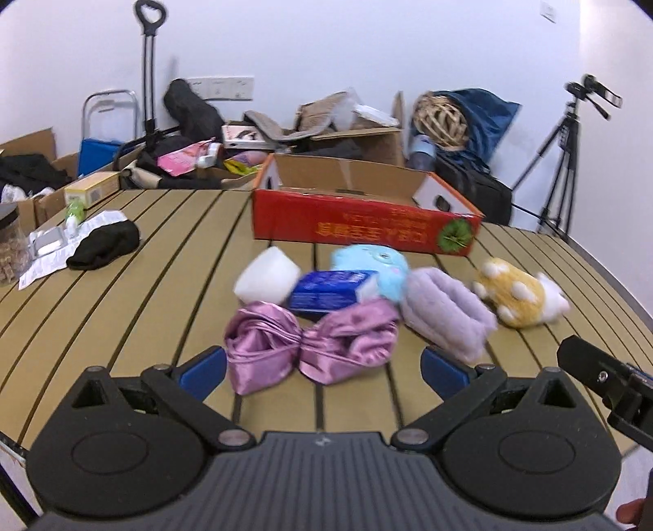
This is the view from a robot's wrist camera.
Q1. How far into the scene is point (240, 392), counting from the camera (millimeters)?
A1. 203

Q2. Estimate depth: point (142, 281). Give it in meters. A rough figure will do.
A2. 0.31

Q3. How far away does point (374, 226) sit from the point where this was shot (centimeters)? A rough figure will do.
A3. 40

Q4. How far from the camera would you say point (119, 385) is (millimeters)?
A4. 78

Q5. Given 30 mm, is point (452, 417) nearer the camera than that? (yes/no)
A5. no

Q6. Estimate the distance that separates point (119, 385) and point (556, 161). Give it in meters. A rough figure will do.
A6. 1.62

